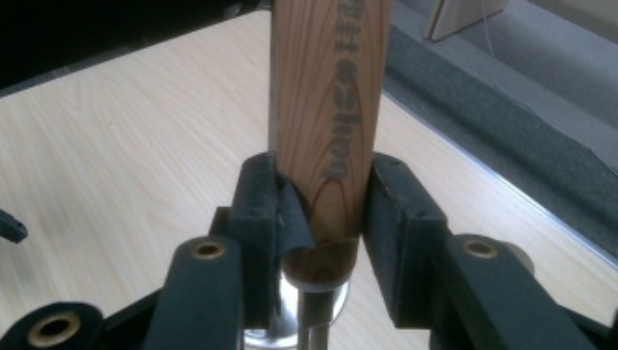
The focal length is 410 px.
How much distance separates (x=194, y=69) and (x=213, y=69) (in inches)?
1.06

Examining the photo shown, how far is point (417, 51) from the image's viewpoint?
1675mm

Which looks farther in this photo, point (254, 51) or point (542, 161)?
point (542, 161)

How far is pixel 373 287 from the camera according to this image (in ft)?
1.31

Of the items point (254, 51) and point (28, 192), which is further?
point (254, 51)

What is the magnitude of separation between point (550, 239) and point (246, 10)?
1417 millimetres

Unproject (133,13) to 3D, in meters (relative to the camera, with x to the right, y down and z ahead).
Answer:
(-0.575, -0.526, 1.263)

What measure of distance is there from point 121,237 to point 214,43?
0.34 metres

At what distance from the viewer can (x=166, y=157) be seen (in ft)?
1.54

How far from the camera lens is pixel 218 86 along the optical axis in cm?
55.5

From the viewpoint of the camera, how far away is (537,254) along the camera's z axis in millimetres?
439

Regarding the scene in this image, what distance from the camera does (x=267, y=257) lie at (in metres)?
0.08

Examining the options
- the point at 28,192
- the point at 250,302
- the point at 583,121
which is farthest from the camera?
the point at 583,121

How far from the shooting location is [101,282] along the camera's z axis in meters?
0.37

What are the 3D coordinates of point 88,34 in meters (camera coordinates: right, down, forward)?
(-0.698, -0.445, 1.217)

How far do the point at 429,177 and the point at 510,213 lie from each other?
95 mm

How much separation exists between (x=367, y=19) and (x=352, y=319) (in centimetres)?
34.2

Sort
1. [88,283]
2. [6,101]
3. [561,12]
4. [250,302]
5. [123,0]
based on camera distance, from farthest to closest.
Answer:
[561,12]
[123,0]
[6,101]
[88,283]
[250,302]

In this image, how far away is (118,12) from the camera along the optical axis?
4.027 ft

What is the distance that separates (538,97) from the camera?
1.55 meters

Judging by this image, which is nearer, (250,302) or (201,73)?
(250,302)

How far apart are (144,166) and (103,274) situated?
0.435 ft

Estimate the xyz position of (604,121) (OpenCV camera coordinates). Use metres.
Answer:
(1.051, -0.192, 1.496)
